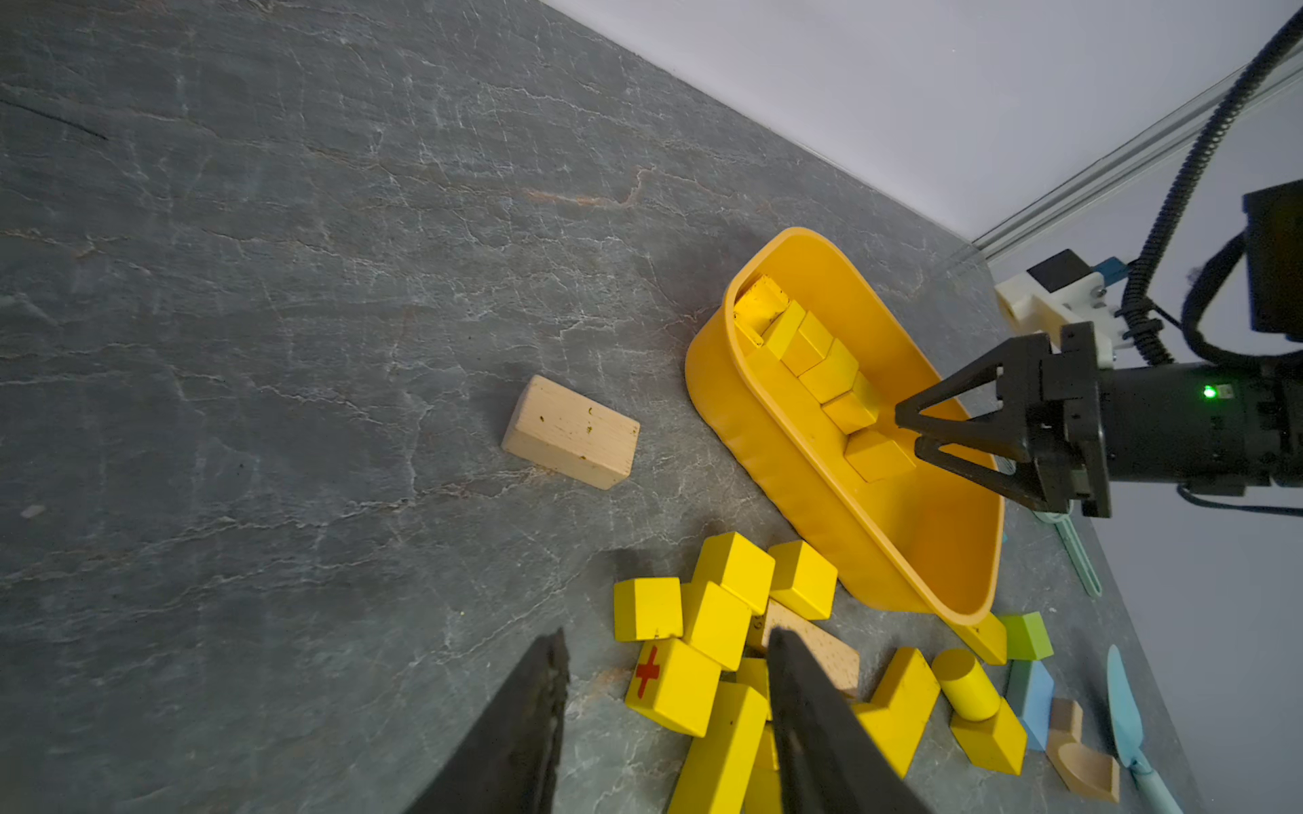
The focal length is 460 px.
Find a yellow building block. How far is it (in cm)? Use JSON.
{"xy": [676, 676], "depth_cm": 20.3}
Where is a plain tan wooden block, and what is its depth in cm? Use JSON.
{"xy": [567, 433], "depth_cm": 21.7}
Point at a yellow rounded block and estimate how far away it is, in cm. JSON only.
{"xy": [957, 668], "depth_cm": 31.1}
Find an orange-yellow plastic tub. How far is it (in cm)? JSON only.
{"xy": [907, 532], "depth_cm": 35.9}
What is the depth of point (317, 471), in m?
0.188
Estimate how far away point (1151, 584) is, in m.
0.518
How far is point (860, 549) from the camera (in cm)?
26.1
